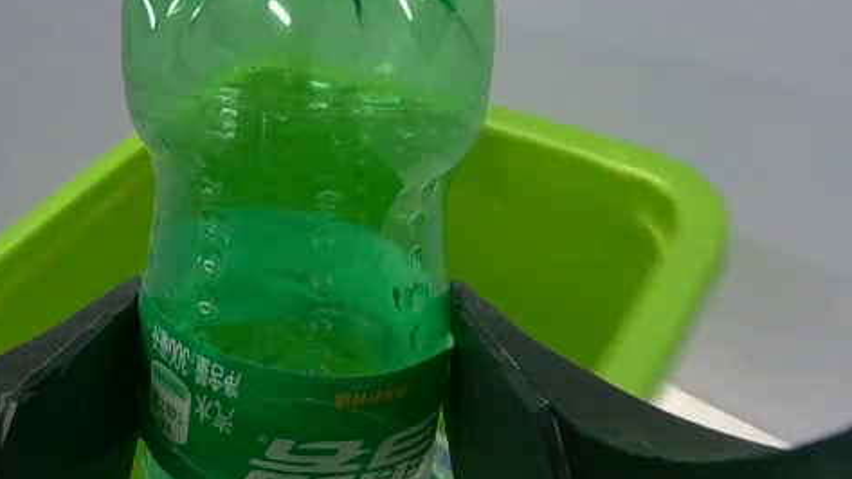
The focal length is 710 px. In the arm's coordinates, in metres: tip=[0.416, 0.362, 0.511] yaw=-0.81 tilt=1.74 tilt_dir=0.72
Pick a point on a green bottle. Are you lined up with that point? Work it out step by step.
Green bottle: at (308, 76)
Where the gripper would land, going straight down: (294, 296)
Gap right in the image ~ 0.017 m
Gap up in the image ~ -0.011 m (as if seen from straight overhead; perspective puts the point's pixel above the landing spot)
Image right, in the arm's axes = (cos(yaw), sin(yaw)) = (cos(-0.81), sin(-0.81)) = (0.689, -0.724)
Image up, in the arm's axes = (-sin(yaw), cos(yaw)) = (0.724, 0.689)
Move = gap right * image right + gap up * image up = 0.017 * (0.689, -0.724) + (-0.011) * (0.724, 0.689) = (0.004, -0.020) m
Target = tip + move = (0.416, 0.362) + (0.004, -0.020) = (0.420, 0.342) m
Distance to move = sqrt(0.004**2 + (-0.020)**2) = 0.02040 m
Lined up (within 0.02 m)? 0.02040 >= 0.02, so no
